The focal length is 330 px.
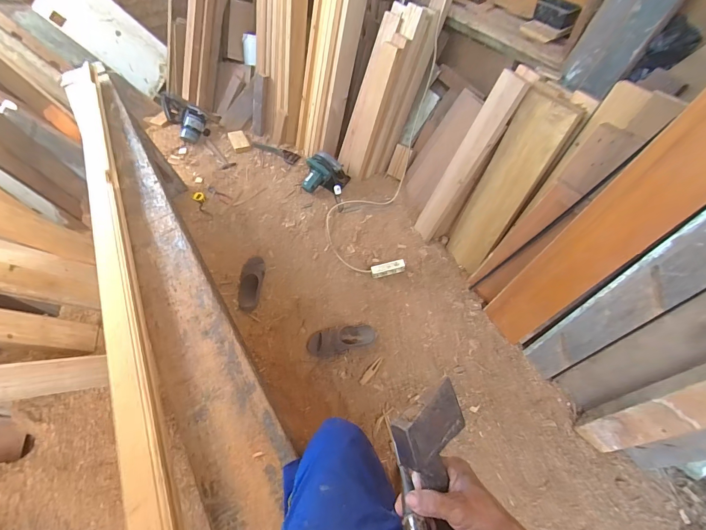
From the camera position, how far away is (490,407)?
1264 millimetres

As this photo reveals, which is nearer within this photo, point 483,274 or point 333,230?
point 483,274

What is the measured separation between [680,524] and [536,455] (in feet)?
1.54

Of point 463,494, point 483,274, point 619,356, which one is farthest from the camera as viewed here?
point 483,274

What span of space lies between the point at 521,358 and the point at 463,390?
28.7 centimetres

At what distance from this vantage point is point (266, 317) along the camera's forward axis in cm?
145.9

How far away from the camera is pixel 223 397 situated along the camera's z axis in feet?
2.29

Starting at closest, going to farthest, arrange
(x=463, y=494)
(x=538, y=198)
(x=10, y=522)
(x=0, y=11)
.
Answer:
(x=463, y=494), (x=10, y=522), (x=538, y=198), (x=0, y=11)

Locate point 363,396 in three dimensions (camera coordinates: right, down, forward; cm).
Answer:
(4.3, 51.9, 131.7)

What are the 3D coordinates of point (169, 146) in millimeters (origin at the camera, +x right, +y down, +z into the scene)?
(-1148, -740, 2081)

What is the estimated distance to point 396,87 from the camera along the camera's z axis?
1.54 m

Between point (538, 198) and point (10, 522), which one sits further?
point (538, 198)

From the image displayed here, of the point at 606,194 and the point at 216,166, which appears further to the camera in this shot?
the point at 216,166

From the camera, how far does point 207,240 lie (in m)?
1.70

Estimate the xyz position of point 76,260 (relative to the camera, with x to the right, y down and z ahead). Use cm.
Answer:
(-93.8, -1.5, 113.0)

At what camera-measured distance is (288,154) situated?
6.695 feet

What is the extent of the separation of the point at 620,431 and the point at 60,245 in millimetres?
1961

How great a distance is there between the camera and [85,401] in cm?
93.2

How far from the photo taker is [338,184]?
5.815ft

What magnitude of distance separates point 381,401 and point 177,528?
89.2 cm

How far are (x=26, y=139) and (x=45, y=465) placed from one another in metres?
1.46

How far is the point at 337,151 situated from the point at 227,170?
67.2 centimetres

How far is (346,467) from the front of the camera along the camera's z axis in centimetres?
55.4
